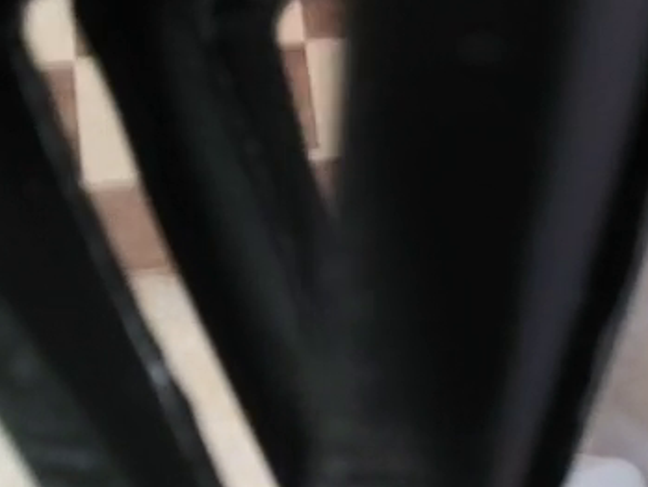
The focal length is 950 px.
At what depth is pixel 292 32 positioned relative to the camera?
0.825 feet

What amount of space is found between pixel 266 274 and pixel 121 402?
0.091 feet

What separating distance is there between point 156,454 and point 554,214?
0.035m

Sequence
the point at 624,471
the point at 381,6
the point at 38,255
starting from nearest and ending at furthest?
1. the point at 381,6
2. the point at 38,255
3. the point at 624,471

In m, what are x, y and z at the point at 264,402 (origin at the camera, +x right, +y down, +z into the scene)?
(-0.006, 0.015, 0.088)

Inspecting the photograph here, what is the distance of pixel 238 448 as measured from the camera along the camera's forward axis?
26.4 cm

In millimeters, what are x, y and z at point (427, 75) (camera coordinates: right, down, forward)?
(4, -6, 34)

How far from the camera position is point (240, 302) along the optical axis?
87 mm

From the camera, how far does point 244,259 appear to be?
87 mm

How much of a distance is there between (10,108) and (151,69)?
0.082 ft

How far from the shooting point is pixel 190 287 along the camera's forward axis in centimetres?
8.9

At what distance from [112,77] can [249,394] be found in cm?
3.2

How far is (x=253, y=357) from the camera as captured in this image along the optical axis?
0.287ft

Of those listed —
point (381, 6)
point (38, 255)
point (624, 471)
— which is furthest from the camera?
point (624, 471)

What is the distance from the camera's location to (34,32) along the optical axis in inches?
9.56

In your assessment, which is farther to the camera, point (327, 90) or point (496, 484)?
point (327, 90)

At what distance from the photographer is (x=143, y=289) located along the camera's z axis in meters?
0.264

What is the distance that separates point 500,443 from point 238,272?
0.046 meters

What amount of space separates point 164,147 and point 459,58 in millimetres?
56

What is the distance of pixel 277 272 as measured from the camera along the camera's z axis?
3.44 inches

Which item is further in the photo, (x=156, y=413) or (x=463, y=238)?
(x=156, y=413)

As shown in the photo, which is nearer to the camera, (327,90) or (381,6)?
(381,6)

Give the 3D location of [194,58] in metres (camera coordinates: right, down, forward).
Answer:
(-0.012, -0.017, 0.085)
